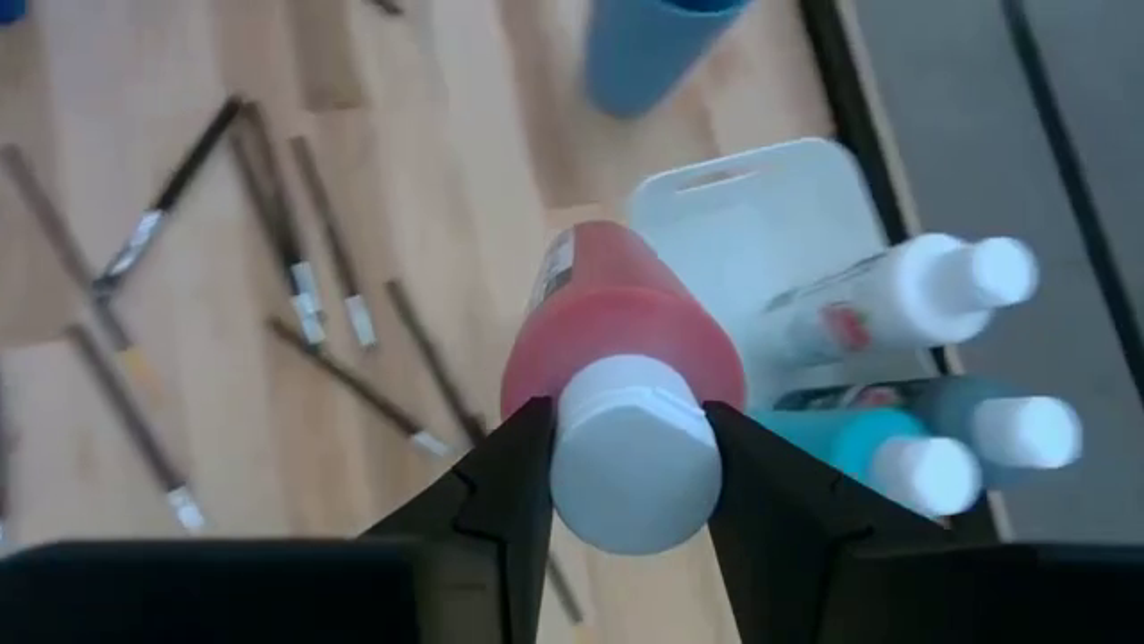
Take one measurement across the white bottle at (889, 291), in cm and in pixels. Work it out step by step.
Actual size ≈ 4.3 cm
Edges: (884, 253), (898, 347)
Size in pixels = sqrt((898 - 884)^2 + (347 - 253)^2) = 95 px
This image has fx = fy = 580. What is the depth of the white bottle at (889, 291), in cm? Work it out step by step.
Distance from the camera = focal length * actual size / size in pixels = 580 * 4.3 / 95 = 26.3 cm
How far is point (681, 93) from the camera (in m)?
0.408
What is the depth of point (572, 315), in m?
0.111
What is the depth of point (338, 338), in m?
0.335
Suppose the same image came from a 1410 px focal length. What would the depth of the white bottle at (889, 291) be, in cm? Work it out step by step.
Distance from the camera = focal length * actual size / size in pixels = 1410 * 4.3 / 95 = 63.8 cm
